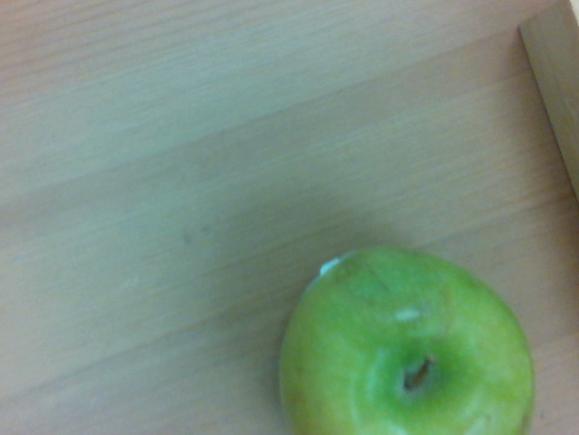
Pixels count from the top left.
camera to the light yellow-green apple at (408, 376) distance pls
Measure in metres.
0.200 metres
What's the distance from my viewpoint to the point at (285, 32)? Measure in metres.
0.257 metres
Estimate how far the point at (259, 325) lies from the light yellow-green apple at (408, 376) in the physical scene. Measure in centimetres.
6.5 centimetres
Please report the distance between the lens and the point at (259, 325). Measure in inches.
9.9 inches
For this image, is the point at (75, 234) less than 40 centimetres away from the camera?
yes
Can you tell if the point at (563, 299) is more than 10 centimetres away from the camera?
yes
